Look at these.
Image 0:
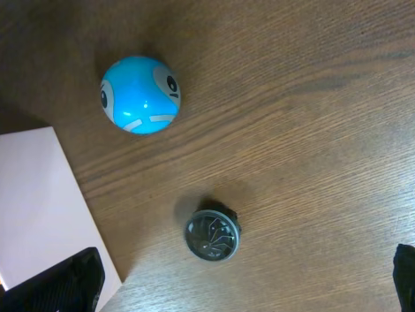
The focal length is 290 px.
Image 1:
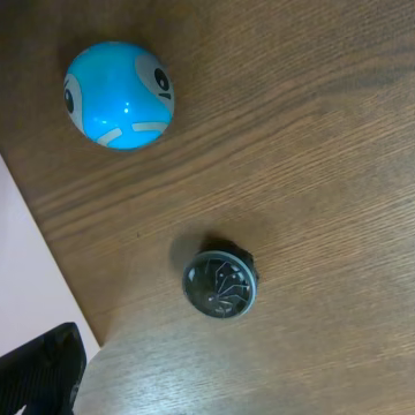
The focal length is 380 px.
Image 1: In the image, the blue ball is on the left.
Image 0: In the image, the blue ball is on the left.
